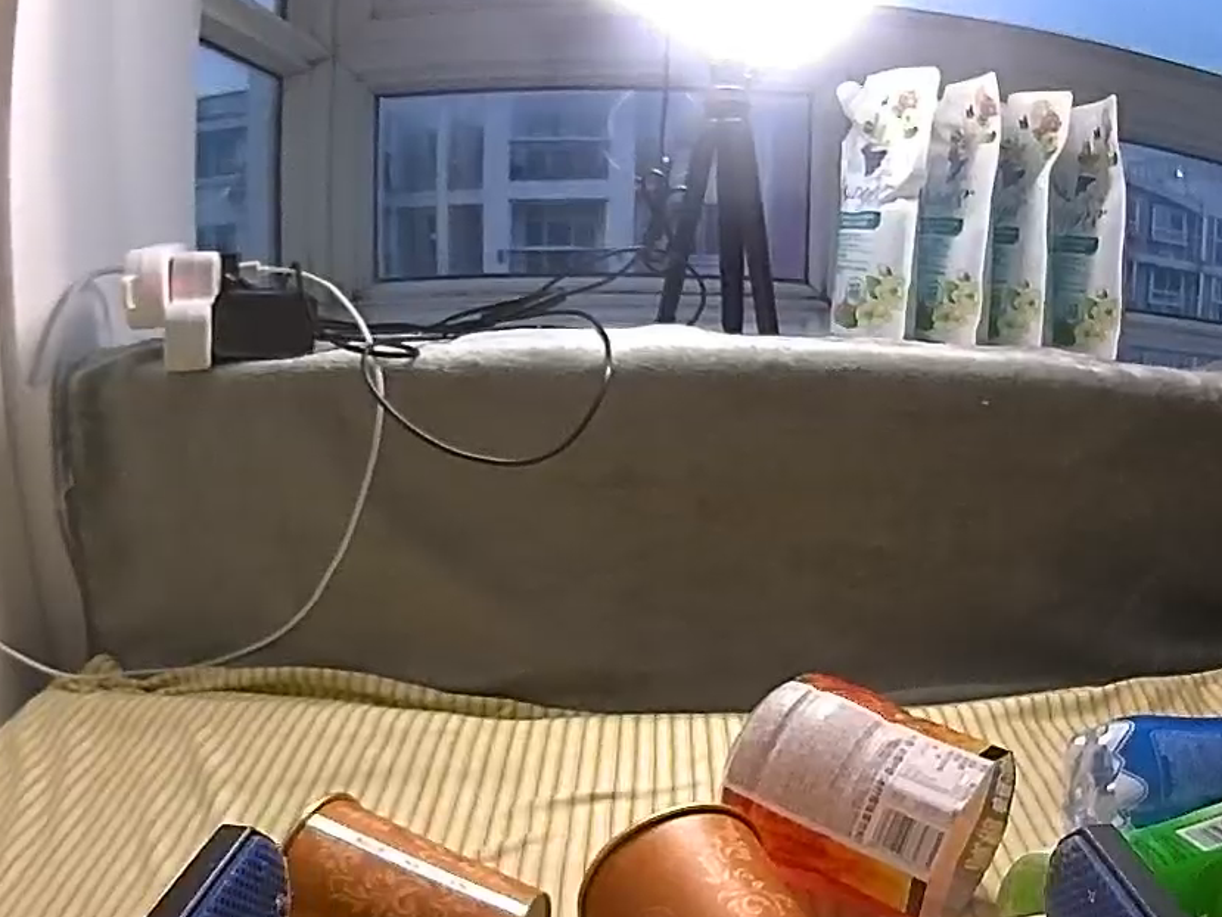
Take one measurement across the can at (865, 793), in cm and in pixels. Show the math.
Actual size ≈ 7.3 cm
Edge pixels: (821, 883), (907, 711)
Size in pixels = √((907 − 821)² + (883 − 711)²) = 192 px
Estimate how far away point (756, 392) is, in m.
0.510
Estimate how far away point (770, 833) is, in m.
0.334
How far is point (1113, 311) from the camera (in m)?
0.664
